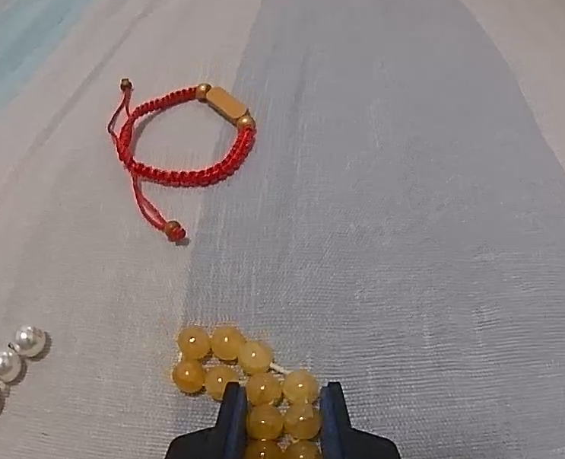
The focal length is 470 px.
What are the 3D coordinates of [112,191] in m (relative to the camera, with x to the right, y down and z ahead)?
(-0.069, -0.017, 0.184)

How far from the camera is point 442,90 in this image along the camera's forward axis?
0.712ft

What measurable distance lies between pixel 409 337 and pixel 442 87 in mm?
139

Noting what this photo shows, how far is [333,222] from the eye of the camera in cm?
16.5

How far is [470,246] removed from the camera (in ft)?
0.509

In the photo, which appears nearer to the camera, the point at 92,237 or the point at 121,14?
the point at 92,237

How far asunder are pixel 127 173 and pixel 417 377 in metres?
0.138

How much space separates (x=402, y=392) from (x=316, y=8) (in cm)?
25.7

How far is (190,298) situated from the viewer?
0.489 ft

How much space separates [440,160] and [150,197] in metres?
0.117

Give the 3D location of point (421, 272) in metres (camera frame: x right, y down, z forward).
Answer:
(0.046, 0.014, 0.150)

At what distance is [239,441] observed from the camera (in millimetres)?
96

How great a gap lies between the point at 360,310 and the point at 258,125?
0.101 metres

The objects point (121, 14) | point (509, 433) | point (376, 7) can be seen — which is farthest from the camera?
point (121, 14)

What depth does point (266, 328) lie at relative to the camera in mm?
141

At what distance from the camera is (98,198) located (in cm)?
18.2

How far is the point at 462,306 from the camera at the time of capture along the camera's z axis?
0.462 feet

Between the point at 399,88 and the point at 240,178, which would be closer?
the point at 240,178

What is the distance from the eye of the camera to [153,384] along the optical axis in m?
0.131

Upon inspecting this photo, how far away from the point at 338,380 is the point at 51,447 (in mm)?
90

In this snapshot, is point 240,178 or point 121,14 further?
point 121,14

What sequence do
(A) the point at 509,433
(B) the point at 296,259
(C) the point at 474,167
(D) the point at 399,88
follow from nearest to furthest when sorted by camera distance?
(A) the point at 509,433
(B) the point at 296,259
(C) the point at 474,167
(D) the point at 399,88

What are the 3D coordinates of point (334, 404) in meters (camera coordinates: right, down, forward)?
(0.013, 0.041, 0.105)
